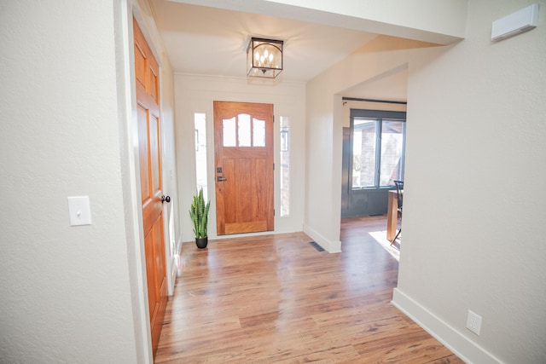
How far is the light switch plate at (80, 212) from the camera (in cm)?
101.8
